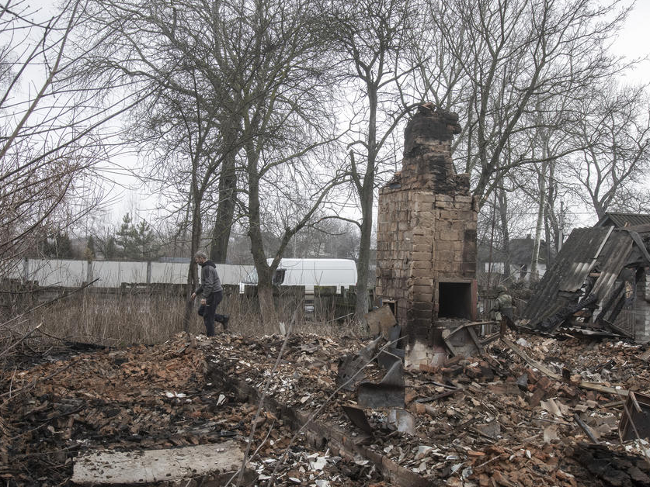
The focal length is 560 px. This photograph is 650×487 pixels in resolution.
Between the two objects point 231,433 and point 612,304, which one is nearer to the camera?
point 231,433

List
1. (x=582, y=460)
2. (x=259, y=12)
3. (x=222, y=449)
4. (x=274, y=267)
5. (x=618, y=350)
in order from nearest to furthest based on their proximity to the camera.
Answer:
(x=582, y=460) → (x=222, y=449) → (x=618, y=350) → (x=259, y=12) → (x=274, y=267)

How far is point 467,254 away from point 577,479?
13.2 ft

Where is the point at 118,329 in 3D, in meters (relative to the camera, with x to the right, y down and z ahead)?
(-3.73, 1.55, 10.05)

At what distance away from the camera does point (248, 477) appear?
4.83 m

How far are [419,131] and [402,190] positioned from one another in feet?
2.80

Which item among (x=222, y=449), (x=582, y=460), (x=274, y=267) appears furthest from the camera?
(x=274, y=267)

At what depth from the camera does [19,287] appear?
6791 mm

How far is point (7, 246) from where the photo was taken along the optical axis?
173 inches

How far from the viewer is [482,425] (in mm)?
5122

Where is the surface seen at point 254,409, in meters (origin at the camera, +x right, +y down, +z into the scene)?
(-0.85, 1.99, 6.68)

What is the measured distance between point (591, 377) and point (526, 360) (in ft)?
2.96

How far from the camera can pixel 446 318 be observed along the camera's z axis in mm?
7812

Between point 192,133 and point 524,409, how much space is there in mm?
7937

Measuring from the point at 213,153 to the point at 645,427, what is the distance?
29.5ft

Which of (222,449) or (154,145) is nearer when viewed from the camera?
(222,449)

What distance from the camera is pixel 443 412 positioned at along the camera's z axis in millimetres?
5507

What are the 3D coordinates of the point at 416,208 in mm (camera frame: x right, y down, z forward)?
(1224, -471, 7455)

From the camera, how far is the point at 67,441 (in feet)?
17.6

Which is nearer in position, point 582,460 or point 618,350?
point 582,460

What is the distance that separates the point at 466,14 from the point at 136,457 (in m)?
14.6

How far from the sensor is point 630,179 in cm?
2953

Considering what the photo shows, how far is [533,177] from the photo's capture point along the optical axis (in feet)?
63.8
